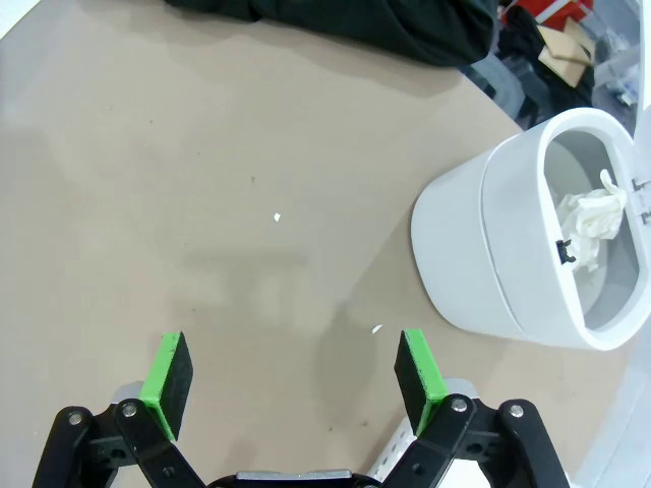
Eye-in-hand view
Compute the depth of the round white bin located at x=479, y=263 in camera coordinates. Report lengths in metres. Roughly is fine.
0.20 m
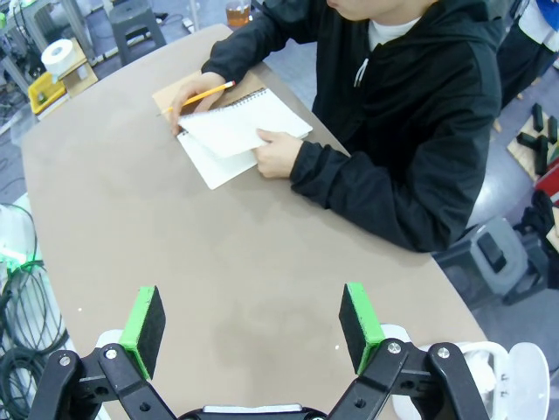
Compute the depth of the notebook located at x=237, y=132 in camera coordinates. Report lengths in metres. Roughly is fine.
0.56 m
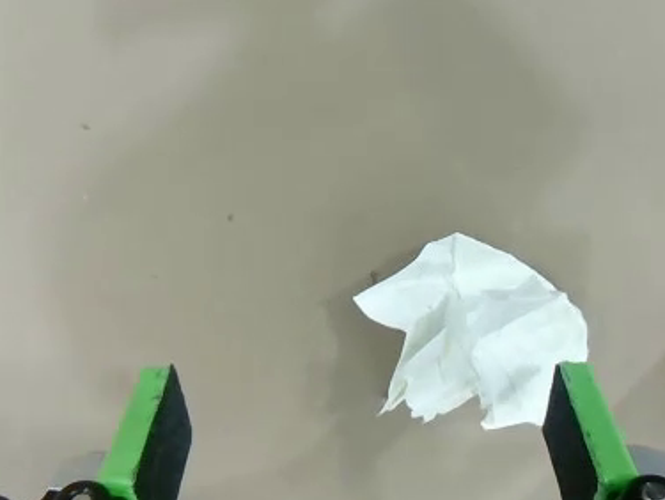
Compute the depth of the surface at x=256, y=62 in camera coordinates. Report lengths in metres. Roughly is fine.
0.15 m
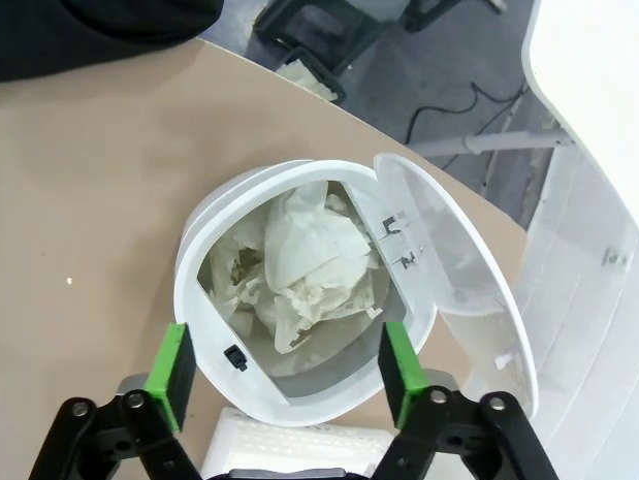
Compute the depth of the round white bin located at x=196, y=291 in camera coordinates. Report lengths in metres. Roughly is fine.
0.16 m
